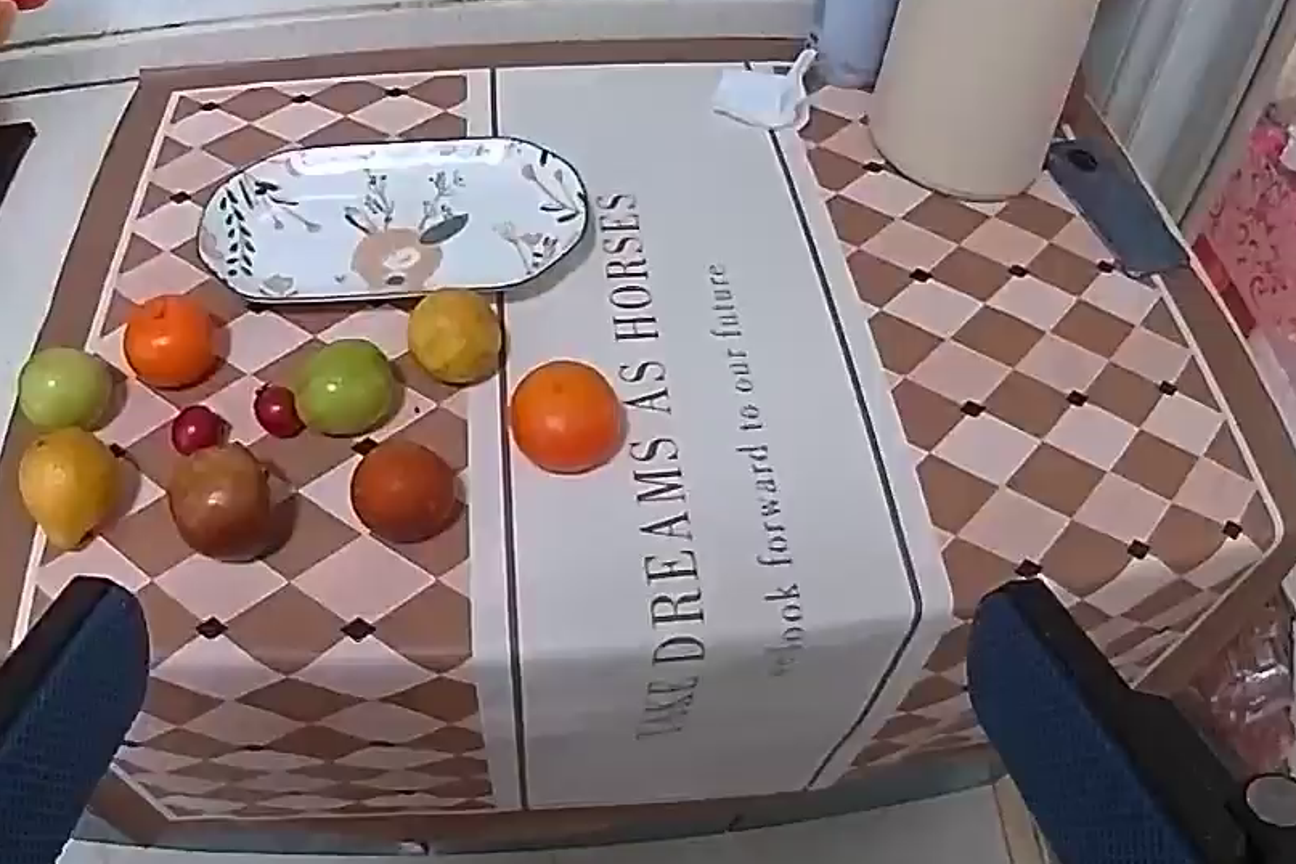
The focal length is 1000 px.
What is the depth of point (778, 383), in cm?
61.9
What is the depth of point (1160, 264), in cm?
68.6
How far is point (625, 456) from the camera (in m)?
0.584
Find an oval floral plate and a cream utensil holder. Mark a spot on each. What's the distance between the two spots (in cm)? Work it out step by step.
Oval floral plate: at (423, 216), depth ≈ 71.2 cm
Cream utensil holder: at (985, 48), depth ≈ 64.4 cm
Difference across the image ≈ 41.9 cm
Depth difference = 71.2 - 64.4 = 6.8 cm
Distance = √(difference across the image² + depth difference²) = √(41.9² + 6.8²) = 42.4 cm
